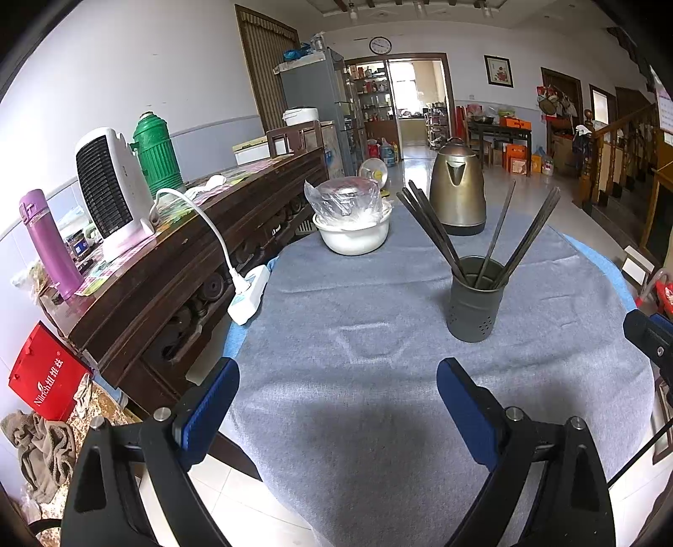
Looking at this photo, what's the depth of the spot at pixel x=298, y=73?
Somewhere near 213.3 cm.
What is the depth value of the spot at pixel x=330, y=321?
The camera is 42.5 cm from the spot at pixel x=330, y=321.
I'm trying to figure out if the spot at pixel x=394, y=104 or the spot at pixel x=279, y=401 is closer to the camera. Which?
That would be the spot at pixel x=279, y=401.
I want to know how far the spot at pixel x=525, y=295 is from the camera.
Maybe 37.7 cm.
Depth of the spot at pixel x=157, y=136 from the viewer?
Roughly 55.6 cm.
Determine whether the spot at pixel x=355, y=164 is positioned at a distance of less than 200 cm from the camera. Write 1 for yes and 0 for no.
0
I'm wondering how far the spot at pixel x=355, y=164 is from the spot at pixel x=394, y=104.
The distance is about 196.1 cm.
